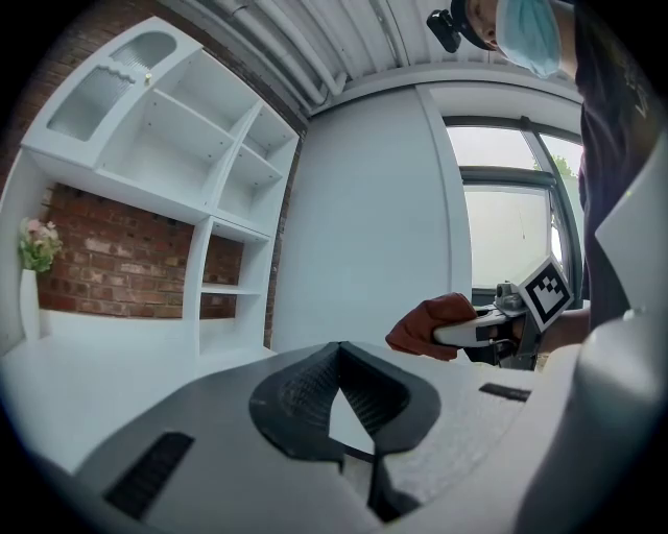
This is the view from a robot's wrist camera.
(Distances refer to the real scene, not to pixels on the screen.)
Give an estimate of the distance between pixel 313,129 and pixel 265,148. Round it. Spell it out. Seventy-five centimetres.
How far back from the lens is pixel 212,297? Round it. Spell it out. Seventy centimetres.
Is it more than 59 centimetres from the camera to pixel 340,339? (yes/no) Yes.
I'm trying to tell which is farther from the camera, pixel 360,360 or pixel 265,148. Pixel 265,148.
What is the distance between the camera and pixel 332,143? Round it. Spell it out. One hundred eleven centimetres.
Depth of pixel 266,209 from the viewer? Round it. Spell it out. Seventy-four centimetres.
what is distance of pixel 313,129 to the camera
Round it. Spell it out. One hundred twenty-seven centimetres.
